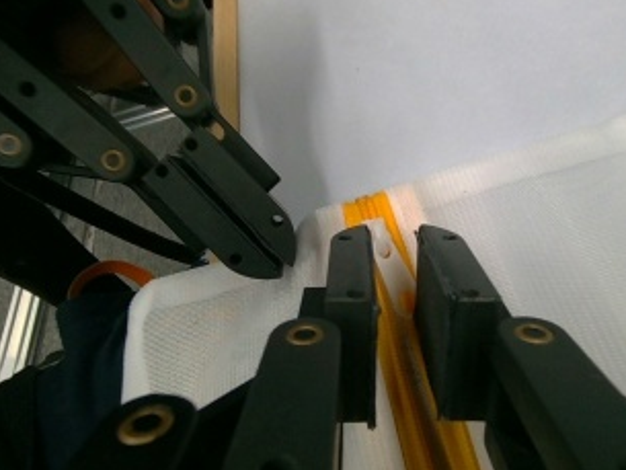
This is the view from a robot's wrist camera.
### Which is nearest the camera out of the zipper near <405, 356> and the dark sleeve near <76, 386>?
The zipper

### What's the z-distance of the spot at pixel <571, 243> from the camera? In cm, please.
10.4 centimeters

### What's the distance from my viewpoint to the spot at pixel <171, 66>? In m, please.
0.107 meters

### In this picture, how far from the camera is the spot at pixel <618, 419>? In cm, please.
4.7 centimeters

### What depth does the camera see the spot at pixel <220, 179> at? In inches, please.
4.3 inches

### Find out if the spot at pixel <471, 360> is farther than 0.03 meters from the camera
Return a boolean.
True

